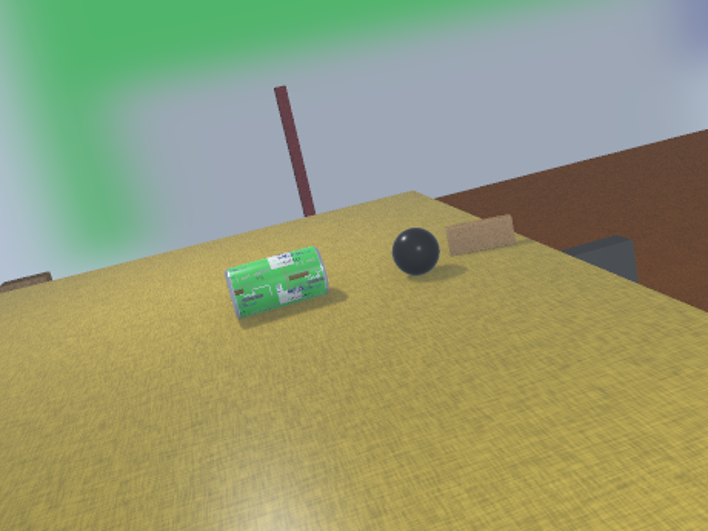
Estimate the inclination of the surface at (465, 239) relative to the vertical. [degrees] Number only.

0

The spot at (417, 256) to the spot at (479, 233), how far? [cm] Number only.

12.3

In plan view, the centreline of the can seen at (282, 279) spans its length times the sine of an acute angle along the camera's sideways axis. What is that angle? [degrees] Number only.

79

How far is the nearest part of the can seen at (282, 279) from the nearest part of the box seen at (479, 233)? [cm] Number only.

18.0

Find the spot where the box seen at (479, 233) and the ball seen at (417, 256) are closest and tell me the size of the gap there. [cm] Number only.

4.0

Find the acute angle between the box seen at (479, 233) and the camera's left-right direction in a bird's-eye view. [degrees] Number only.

5

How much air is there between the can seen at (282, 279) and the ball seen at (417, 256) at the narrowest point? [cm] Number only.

8.9

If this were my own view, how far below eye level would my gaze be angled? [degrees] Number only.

15

